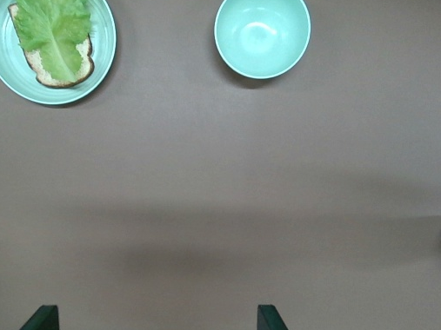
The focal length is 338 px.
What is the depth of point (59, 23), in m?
0.493
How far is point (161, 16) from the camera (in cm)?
52.3
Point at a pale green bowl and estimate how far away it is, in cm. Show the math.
Location: (262, 28)
Opposite edges: (214, 29), (311, 29)
Size in the image = 311 − 214 = 97 px
Physical size ≈ 13.7 cm
Depth = focal length × physical size ÷ size in the image = 338 × 13.7 ÷ 97 = 47.7 cm
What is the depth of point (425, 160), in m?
0.550
